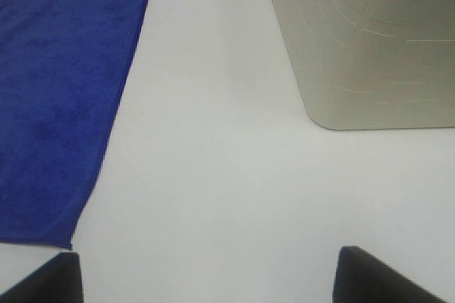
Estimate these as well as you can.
What is the up/down distance the TCP must travel in the tool frame to align with the beige bin at (371, 64)?
Answer: 1.7 in up in the tool frame.
What is the distance that the fingertips are from the towel at (33, 118)?
Answer: 13.5 in in a straight line.
Please report the distance between the lens and the beige bin at (371, 64).
Answer: It's 12.0 in away.
how far sideways is the beige bin at (371, 64) from the tool tip
Answer: Something like 5.2 in to the right.
